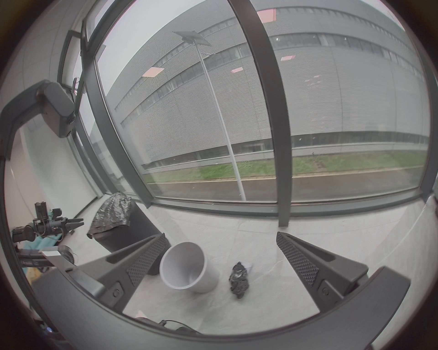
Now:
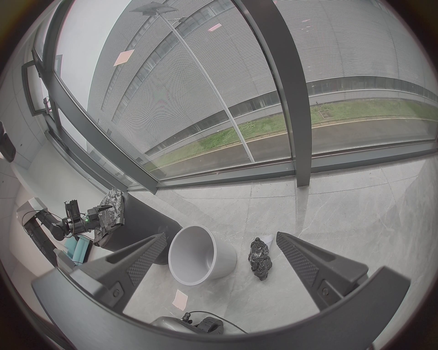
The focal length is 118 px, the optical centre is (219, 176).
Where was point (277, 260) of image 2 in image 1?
[253, 283]
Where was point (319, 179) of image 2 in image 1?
[297, 222]
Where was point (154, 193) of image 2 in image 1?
[147, 207]
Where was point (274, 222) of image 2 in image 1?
[255, 252]
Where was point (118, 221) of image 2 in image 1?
[124, 223]
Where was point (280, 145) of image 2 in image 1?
[270, 189]
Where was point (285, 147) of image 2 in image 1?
[273, 192]
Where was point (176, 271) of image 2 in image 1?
[167, 277]
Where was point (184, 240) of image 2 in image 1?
[177, 253]
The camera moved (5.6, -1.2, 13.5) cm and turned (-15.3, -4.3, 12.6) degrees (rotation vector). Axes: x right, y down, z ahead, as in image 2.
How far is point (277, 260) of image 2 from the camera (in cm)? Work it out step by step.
Same point in image 1: (253, 283)
Lens distortion: too large to triangulate
Estimated depth: about 39.8 cm
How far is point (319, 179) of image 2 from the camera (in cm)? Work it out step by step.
Same point in image 1: (297, 222)
Lens distortion: too large to triangulate
Estimated depth: about 48.9 cm
